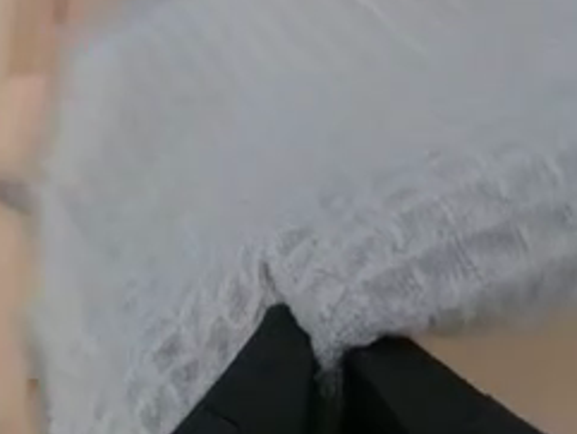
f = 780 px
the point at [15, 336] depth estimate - 26.4 centimetres
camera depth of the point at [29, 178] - 27.1 centimetres
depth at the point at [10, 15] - 28.6 centimetres
